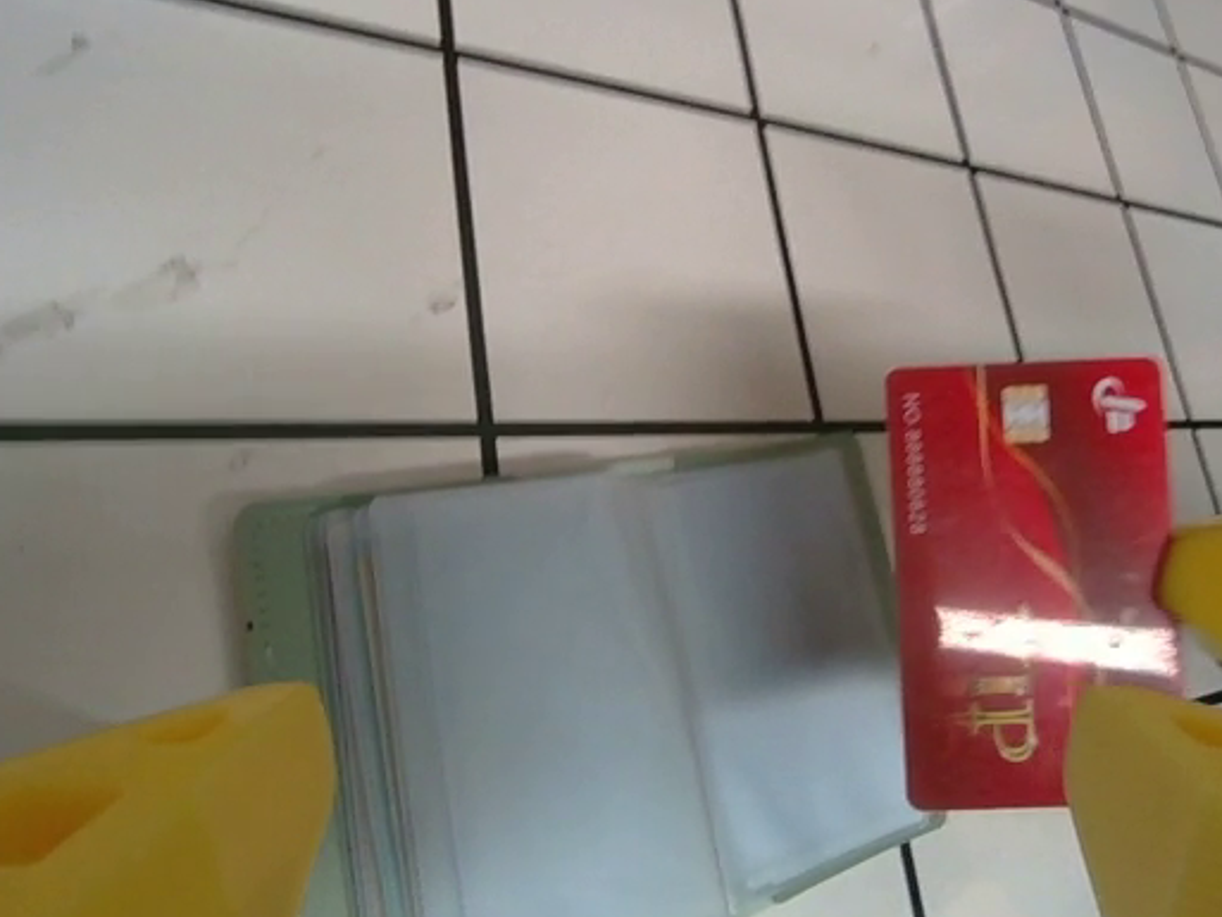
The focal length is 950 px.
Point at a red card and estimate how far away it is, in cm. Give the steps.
Pixel: (1032, 506)
Opposite edges: (1025, 366), (1047, 803)
Size in the image = sqrt((1047 - 1025)**2 + (803 - 366)**2) = 438 px
Actual size ~ 8.3 cm
Distance = focal length * actual size / size in the image = 950 * 8.3 / 438 = 18.0 cm
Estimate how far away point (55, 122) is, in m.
0.183
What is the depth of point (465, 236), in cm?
22.4
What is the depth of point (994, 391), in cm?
18.4
